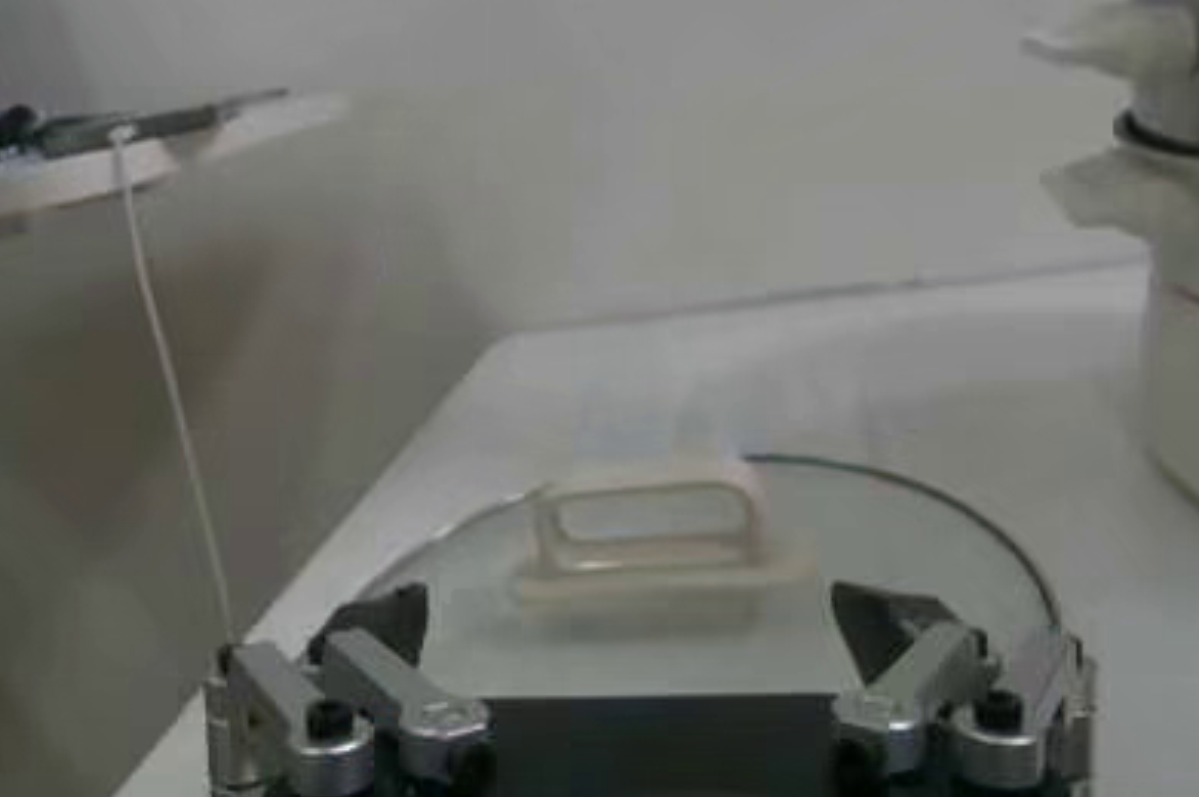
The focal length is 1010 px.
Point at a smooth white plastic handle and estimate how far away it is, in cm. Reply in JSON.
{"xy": [1133, 41], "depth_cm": 35.7}
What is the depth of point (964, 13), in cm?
67.9
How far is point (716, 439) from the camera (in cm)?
55.6
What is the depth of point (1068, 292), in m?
0.675
